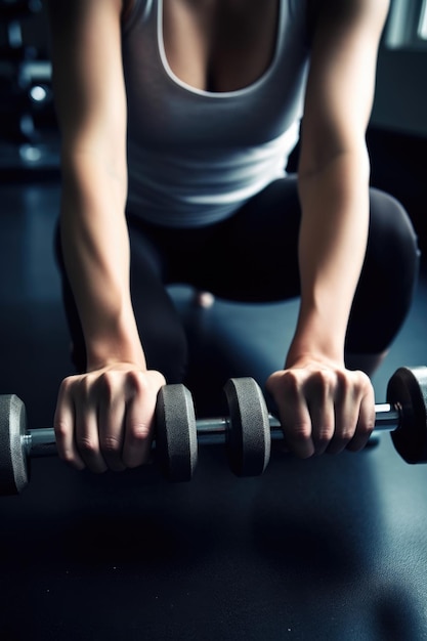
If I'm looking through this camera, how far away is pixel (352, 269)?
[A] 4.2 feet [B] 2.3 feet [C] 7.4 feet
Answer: A
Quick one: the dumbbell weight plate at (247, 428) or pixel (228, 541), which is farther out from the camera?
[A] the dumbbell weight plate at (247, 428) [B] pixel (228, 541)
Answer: B
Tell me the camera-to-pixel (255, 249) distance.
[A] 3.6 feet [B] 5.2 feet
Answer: B
